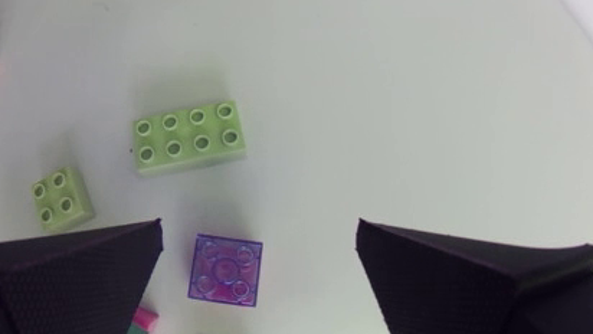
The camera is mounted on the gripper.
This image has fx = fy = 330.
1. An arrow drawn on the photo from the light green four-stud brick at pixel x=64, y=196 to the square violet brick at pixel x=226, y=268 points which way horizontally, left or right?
right
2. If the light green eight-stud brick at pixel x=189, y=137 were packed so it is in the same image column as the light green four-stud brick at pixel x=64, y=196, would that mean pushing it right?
no
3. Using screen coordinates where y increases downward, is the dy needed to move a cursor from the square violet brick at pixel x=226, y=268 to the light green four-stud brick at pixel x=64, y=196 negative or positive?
negative
